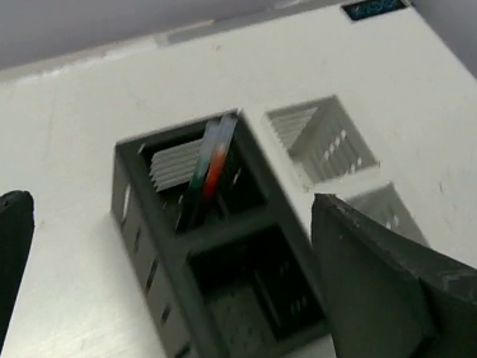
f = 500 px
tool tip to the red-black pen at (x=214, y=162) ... 0.255 metres
